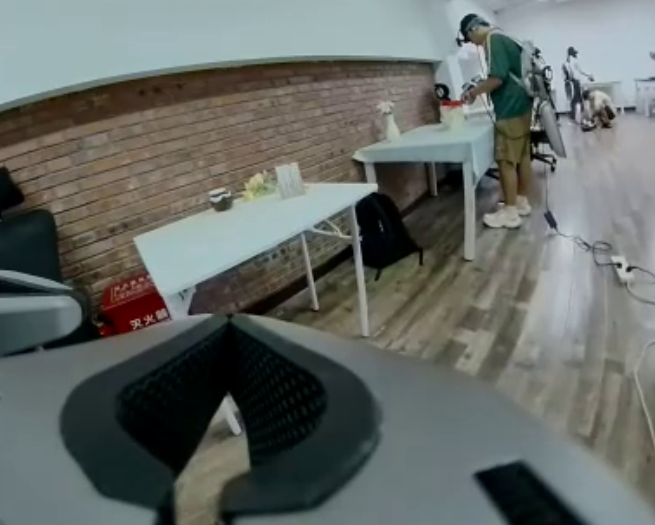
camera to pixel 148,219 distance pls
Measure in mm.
about 986 mm
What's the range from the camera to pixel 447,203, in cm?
about 264.3 cm
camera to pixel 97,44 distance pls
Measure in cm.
about 51.3 cm
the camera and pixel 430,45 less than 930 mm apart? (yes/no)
no
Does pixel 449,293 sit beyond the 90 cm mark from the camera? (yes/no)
yes
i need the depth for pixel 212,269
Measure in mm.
about 568 mm
